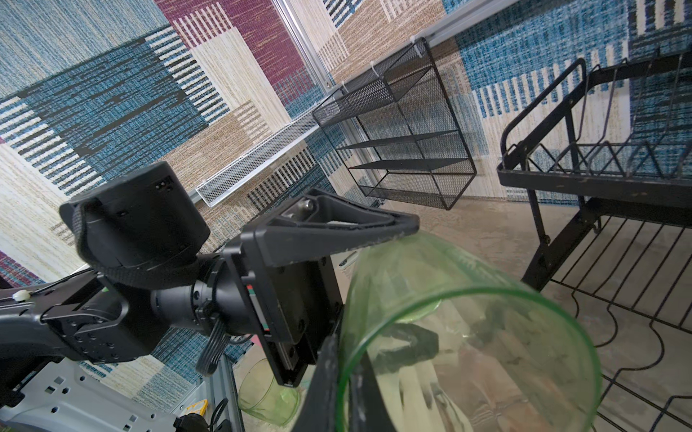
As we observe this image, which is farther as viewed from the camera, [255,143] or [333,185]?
[333,185]

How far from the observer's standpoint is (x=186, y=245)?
168 millimetres

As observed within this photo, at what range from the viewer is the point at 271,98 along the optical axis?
2.391 feet

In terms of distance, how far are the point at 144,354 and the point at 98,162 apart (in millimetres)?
580

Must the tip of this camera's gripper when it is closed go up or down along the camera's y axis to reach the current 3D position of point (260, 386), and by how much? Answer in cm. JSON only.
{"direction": "down", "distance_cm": 25.6}

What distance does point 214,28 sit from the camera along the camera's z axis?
2.087 feet

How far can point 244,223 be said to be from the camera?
0.729 m

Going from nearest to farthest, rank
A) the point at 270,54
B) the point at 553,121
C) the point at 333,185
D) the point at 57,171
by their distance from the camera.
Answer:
the point at 553,121, the point at 57,171, the point at 270,54, the point at 333,185

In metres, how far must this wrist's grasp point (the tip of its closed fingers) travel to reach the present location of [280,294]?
0.055

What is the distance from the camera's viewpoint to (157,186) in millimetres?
153

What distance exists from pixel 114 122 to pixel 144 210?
59.6cm

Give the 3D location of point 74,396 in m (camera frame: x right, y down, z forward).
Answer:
(-0.345, 0.220, 0.313)

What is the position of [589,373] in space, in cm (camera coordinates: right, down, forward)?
(8.1, 4.9, 8.0)

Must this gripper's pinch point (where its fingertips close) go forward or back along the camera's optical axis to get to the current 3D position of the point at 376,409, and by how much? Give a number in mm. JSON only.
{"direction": "back", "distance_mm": 34}

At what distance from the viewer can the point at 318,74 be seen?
0.779 metres

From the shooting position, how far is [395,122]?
0.694 metres

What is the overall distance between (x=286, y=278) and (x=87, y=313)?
16.0 centimetres

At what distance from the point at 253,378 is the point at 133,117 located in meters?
0.608

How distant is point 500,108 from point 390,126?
11.47 inches

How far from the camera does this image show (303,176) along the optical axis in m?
0.809

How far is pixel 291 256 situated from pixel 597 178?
0.240 m

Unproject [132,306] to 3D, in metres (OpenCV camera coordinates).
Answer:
(-0.153, 0.063, 0.178)

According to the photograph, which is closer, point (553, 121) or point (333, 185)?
point (553, 121)

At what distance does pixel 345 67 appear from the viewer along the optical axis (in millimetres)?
700

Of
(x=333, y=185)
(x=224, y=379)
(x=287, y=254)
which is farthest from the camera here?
(x=333, y=185)

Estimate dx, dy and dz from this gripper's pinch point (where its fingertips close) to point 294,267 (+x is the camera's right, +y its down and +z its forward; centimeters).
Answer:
(-3.0, -2.0, 5.5)

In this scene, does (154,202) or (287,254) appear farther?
(154,202)
